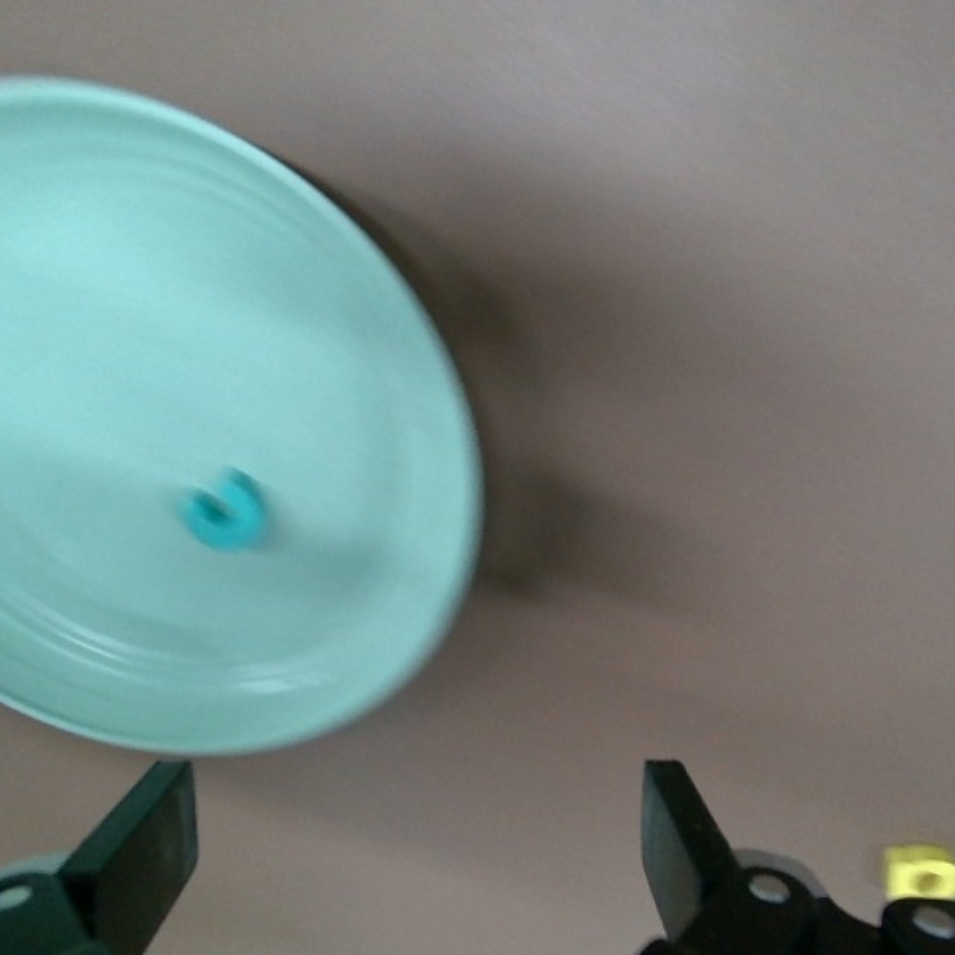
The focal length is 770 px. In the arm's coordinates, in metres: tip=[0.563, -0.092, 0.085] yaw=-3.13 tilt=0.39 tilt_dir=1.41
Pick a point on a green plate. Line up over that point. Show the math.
Green plate: at (156, 468)
Where the gripper would land: (448, 597)
Offset right in the image ≈ -0.092 m
Offset up in the image ≈ 0.029 m
Image right, in the arm's axes = (cos(yaw), sin(yaw)) = (cos(-3.13), sin(-3.13)) = (-1.000, -0.012)
Image up, in the arm's axes = (-sin(yaw), cos(yaw)) = (0.012, -1.000)
Move = offset right × image right + offset up × image up = -0.092 × (-1.000, -0.012) + 0.029 × (0.012, -1.000) = (0.092, -0.028) m
New position = tip + move = (0.563, -0.092) + (0.092, -0.028) = (0.655, -0.120) m
Length of the move = √(0.092² + (-0.028)²) = 0.096 m
Already lined up (within 0.02 m)? 0.096 ≥ 0.02, so no
